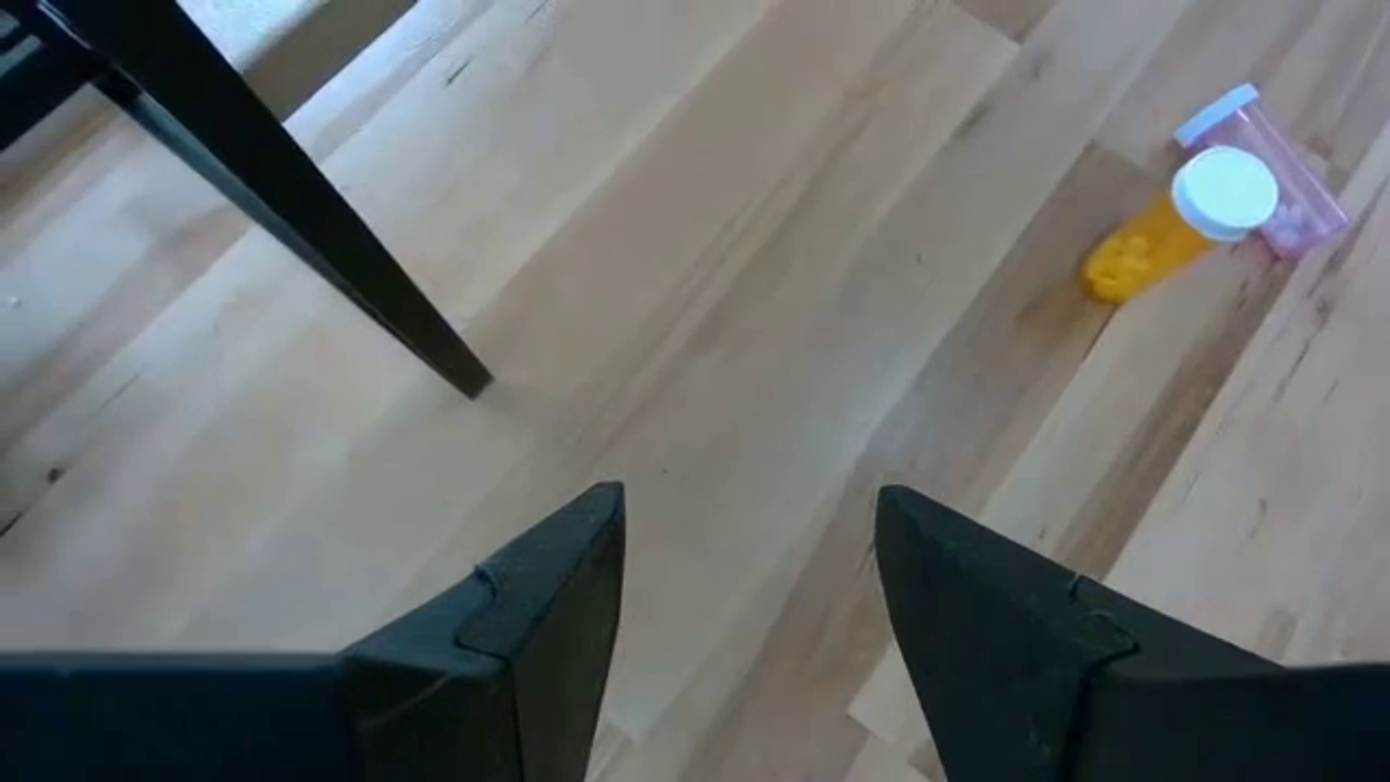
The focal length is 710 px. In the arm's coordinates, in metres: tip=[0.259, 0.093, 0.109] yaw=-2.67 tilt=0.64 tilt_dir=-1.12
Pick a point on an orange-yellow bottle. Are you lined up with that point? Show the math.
Orange-yellow bottle: pixel (1219, 203)
Spot straight below the gripper: (726, 567)
Gap right in the picture ≈ 0.140 m
Gap up in the picture ≈ 0.099 m
Picture right, in the arm's axes = (cos(yaw), sin(yaw)) = (cos(-2.67), sin(-2.67)) = (-0.891, -0.454)
Picture up, in the arm's axes = (-sin(yaw), cos(yaw)) = (0.454, -0.891)
Move = gap right × picture right + gap up × picture up = 0.140 × (-0.891, -0.454) + 0.099 × (0.454, -0.891) = (-0.080, -0.152) m
New position = tip + move = (0.259, 0.093) + (-0.080, -0.152) = (0.179, -0.059) m
Length of the move = √((-0.080)² + (-0.152)²) = 0.172 m
Lined up (within 0.02 m)? 0.172 ≥ 0.02, so no
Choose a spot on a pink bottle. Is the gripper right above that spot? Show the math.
Pink bottle: pixel (1232, 122)
Spot straight below the gripper: (726, 567)
Gap right in the picture ≈ 0.187 m
Gap up in the picture ≈ 0.158 m
Picture right, in the arm's axes = (cos(yaw), sin(yaw)) = (cos(-2.67), sin(-2.67)) = (-0.891, -0.454)
Picture up, in the arm's axes = (-sin(yaw), cos(yaw)) = (0.454, -0.891)
Move = gap right × picture right + gap up × picture up = 0.187 × (-0.891, -0.454) + 0.158 × (0.454, -0.891) = (-0.095, -0.226) m
New position = tip + move = (0.259, 0.093) + (-0.095, -0.226) = (0.164, -0.133) m
Length of the move = √((-0.095)² + (-0.226)²) = 0.245 m
Lined up (within 0.02 m)? 0.245 ≥ 0.02, so no
